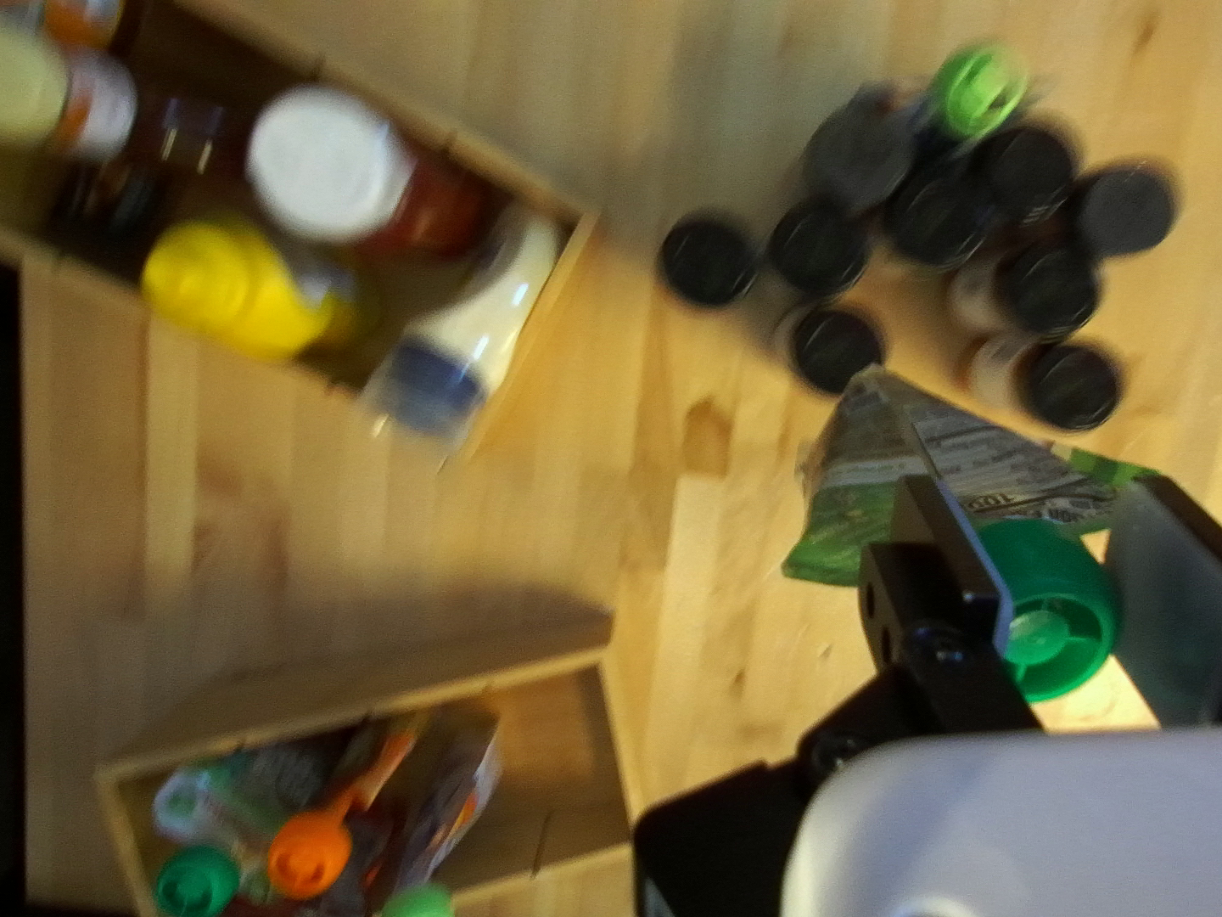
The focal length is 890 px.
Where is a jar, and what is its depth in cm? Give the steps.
Position in the image: (353, 186)
Endpoints: (327, 242), (398, 134)
Span in pixels = sqrt((398 - 327)^2 + (242 - 134)^2) = 129 px
Physical span: about 5.1 cm
Depth = focal length * physical span / span in pixels = 890 * 5.1 / 129 = 35.2 cm
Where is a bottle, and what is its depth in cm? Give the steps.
Position in the image: (234, 284)
Endpoints: (229, 345), (275, 240)
Span in pixels = sqrt((275 - 229)^2 + (345 - 240)^2) = 115 px
Physical span: about 4.9 cm
Depth = focal length * physical span / span in pixels = 890 * 4.9 / 115 = 37.9 cm
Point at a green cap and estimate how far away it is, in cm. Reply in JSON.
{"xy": [195, 880], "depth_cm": 38.7}
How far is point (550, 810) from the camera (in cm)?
55.3
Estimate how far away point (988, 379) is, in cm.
45.8
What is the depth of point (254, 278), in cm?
37.0
